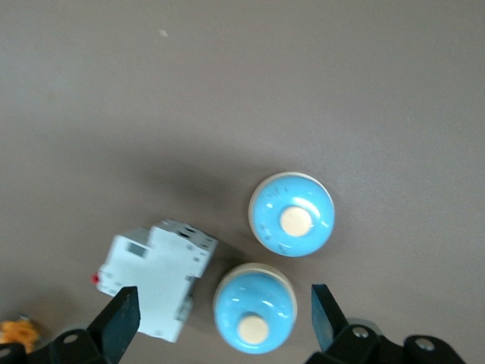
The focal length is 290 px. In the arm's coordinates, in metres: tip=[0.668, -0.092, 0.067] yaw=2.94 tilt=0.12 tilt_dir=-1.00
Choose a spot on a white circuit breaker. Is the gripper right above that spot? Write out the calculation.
White circuit breaker: pixel (161, 259)
Spot straight below the gripper: (237, 253)
Offset right in the image: about -0.052 m
Offset up in the image: about 0.005 m (measured parallel to the ground, though from here the point appears below the landing spot)
Image right, in the arm's axes = (cos(yaw), sin(yaw)) = (cos(2.94), sin(2.94)) = (-0.980, 0.200)
Image up, in the arm's axes = (-sin(yaw), cos(yaw)) = (-0.200, -0.980)
Move = offset right * image right + offset up * image up = -0.052 * (-0.980, 0.200) + 0.005 * (-0.200, -0.980) = (0.050, -0.015) m
Target = tip + move = (0.668, -0.092) + (0.050, -0.015) = (0.718, -0.107) m
Distance to move = sqrt(0.050^2 + (-0.015)^2) = 0.052 m
Lined up (within 0.02 m)? 0.052 >= 0.02, so no
